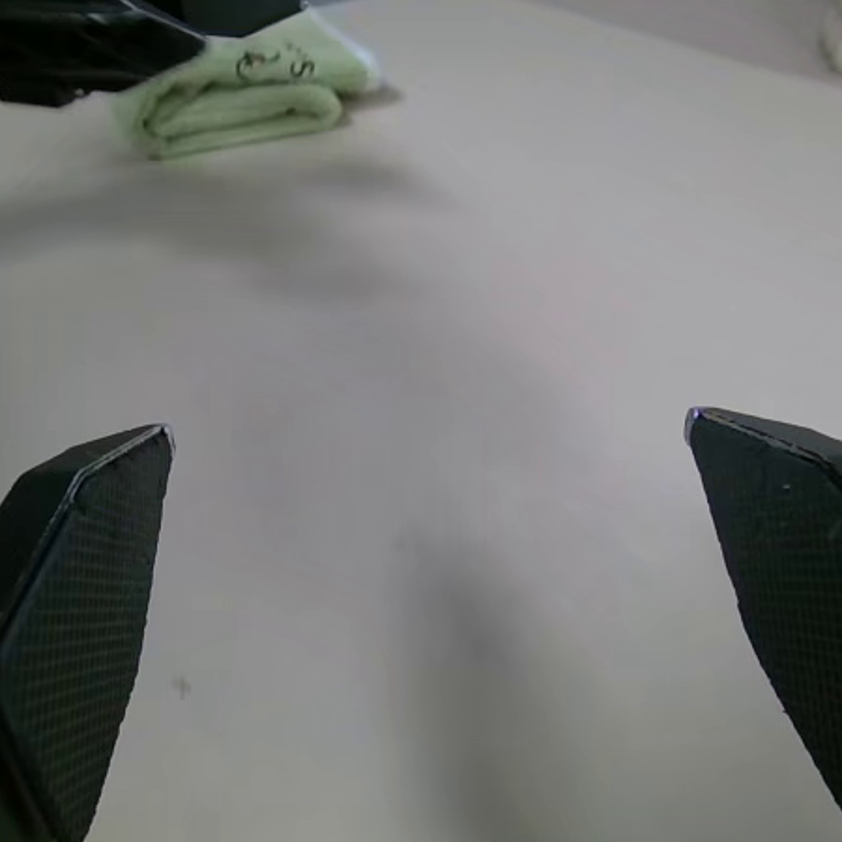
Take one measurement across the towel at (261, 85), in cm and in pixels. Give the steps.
Actual span: about 15.4 cm
Edges: (122, 126), (368, 54)
Apparent span = sqrt((368 - 122)^2 + (126 - 54)^2) = 256 px
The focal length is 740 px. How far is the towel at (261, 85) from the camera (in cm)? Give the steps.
Depth = focal length * actual span / apparent span = 740 * 15.4 / 256 = 44.5 cm
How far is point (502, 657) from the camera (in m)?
0.169
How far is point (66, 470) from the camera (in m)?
0.075
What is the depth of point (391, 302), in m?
0.289
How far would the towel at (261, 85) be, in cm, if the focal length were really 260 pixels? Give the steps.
Depth = focal length * actual span / apparent span = 260 * 15.4 / 256 = 15.6 cm
